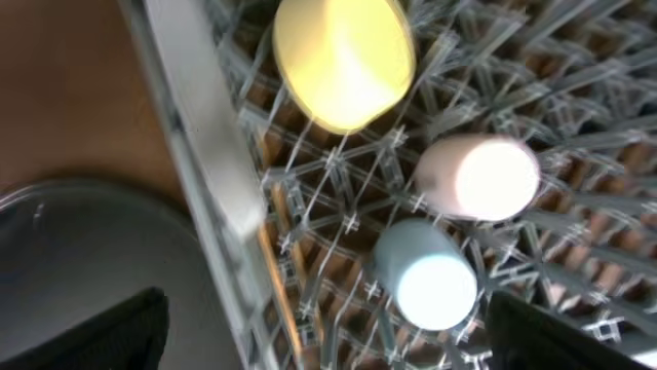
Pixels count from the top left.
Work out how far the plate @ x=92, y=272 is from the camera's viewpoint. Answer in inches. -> 14.3in
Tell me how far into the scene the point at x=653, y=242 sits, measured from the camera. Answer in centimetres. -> 31.5cm
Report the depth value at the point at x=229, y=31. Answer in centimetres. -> 32.9cm
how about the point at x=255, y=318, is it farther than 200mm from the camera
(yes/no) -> Yes
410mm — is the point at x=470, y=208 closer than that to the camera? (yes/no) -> Yes
